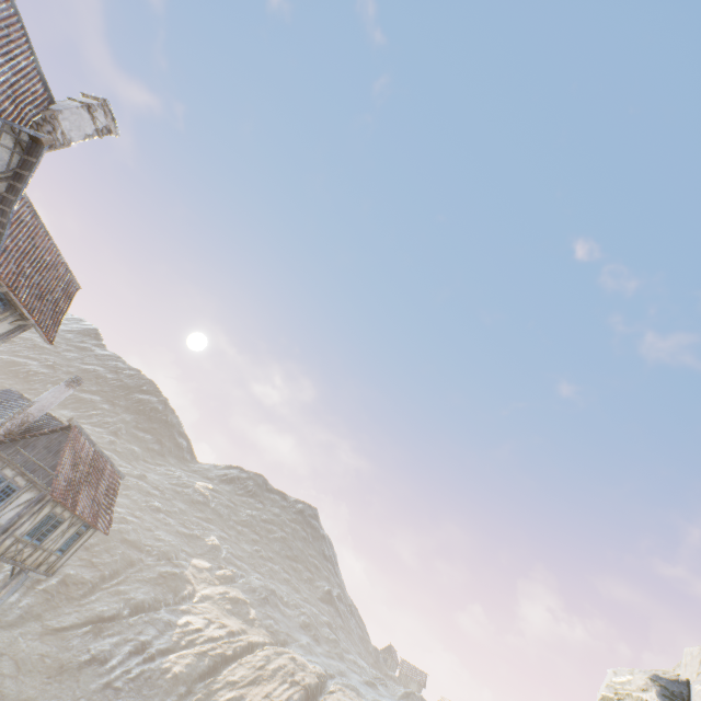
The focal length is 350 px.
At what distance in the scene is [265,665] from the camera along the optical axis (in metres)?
42.0

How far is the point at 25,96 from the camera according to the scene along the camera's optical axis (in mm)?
12703

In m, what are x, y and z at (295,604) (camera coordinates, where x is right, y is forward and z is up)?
(-11.13, 70.50, -51.00)

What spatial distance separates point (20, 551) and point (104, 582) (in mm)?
32883

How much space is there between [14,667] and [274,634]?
34.4 meters

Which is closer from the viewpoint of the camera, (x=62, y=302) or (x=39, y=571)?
(x=62, y=302)

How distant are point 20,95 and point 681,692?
3578 centimetres

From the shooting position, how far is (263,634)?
5094 centimetres

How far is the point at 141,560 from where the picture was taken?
165 feet

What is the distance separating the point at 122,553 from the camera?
47.8 meters

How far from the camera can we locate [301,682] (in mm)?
41688

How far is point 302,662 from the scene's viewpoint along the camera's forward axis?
46219 mm

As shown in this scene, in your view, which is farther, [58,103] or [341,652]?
[341,652]

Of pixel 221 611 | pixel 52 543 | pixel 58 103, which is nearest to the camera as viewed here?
pixel 58 103

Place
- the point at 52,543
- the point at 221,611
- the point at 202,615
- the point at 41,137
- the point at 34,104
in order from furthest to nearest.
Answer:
the point at 221,611
the point at 202,615
the point at 52,543
the point at 34,104
the point at 41,137

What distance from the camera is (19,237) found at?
13.5 m

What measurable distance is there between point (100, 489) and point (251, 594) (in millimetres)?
51683

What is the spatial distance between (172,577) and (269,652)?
17.0 m

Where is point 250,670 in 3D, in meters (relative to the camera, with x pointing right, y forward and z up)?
(-11.45, 40.03, -36.59)

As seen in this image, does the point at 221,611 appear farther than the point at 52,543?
Yes

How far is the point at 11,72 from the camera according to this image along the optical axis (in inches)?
471

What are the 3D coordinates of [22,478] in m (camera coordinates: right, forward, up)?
(-16.34, 17.45, -6.35)

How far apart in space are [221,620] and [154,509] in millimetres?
29236
